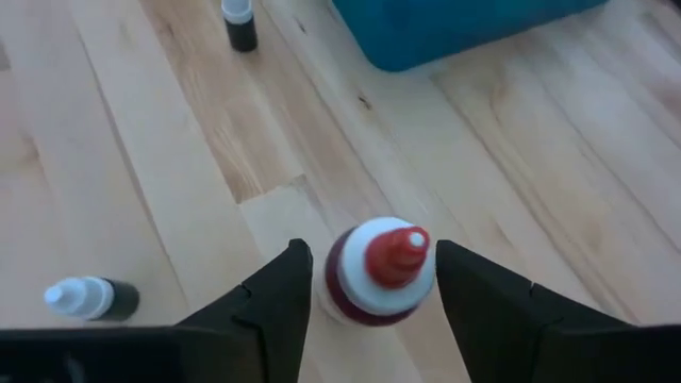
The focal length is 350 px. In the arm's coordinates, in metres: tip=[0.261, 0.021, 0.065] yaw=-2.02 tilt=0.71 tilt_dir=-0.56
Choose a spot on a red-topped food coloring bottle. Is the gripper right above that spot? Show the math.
Red-topped food coloring bottle: at (380, 270)
Spot straight below the gripper: (375, 252)
Offset right in the picture ≈ -0.003 m
Offset up in the picture ≈ -0.008 m
Picture right, in the arm's axes = (cos(yaw), sin(yaw)) = (cos(-2.02), sin(-2.02)) = (-0.434, -0.901)
Picture up, in the arm's axes = (-sin(yaw), cos(yaw)) = (0.901, -0.434)
Move = offset right · picture right + offset up · picture up = -0.003 · (-0.434, -0.901) + (-0.008) · (0.901, -0.434) = (-0.006, 0.006) m
New position = tip + move = (0.261, 0.021) + (-0.006, 0.006) = (0.255, 0.027) m
Length of the move = √((-0.006)² + 0.006²) = 0.008 m
Lined up (within 0.02 m)? 0.008 < 0.02, so yes
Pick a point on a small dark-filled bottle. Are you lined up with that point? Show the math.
Small dark-filled bottle: at (95, 300)
Spot straight below the gripper: (375, 252)
Offset right in the picture ≈ -0.109 m
Offset up in the picture ≈ -0.014 m
Picture right, in the arm's axes = (cos(yaw), sin(yaw)) = (cos(-2.02), sin(-2.02)) = (-0.434, -0.901)
Picture up, in the arm's axes = (-sin(yaw), cos(yaw)) = (0.901, -0.434)
Move = offset right · picture right + offset up · picture up = -0.109 · (-0.434, -0.901) + (-0.014) · (0.901, -0.434) = (0.035, 0.104) m
New position = tip + move = (0.261, 0.021) + (0.035, 0.104) = (0.296, 0.125) m
Length of the move = √(0.035² + 0.104²) = 0.110 m
Lined up (within 0.02 m)? 0.110 ≥ 0.02, so no
